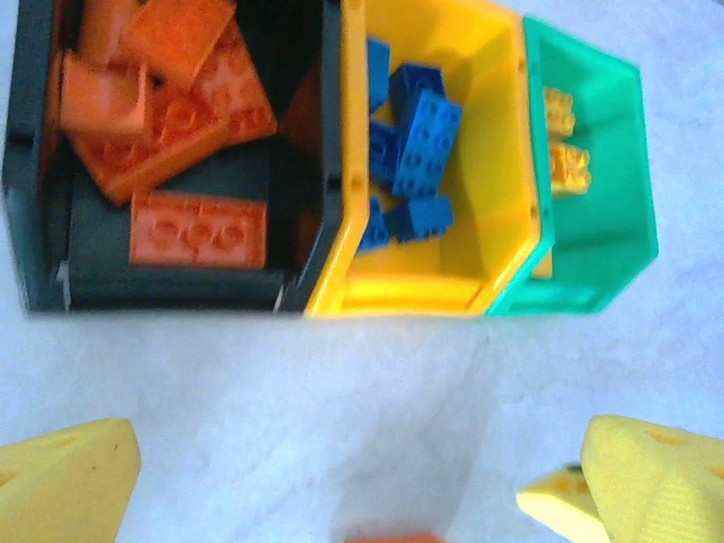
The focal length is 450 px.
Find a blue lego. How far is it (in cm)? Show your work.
Pixel: (419, 220)
Opposite edges: (416, 200), (422, 238)
Size in the image = sqrt((422 - 416)**2 + (238 - 200)**2) = 38 px
Physical size ~ 2.3 cm
Distance from the camera = focal length * physical size / size in the image = 450 * 2.3 / 38 = 27.2 cm
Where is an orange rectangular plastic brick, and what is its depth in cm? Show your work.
Pixel: (179, 229)
Opposite edges: (131, 227), (265, 233)
Size in the image = sqrt((265 - 131)**2 + (233 - 227)**2) = 134 px
Physical size ~ 6.2 cm
Distance from the camera = focal length * physical size / size in the image = 450 * 6.2 / 134 = 20.8 cm
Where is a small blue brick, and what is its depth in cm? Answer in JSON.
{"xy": [411, 78], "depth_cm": 28.9}
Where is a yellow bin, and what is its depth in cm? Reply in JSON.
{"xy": [506, 206], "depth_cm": 25.6}
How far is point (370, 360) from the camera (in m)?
0.28
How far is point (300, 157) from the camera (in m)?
0.22
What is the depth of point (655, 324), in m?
0.43
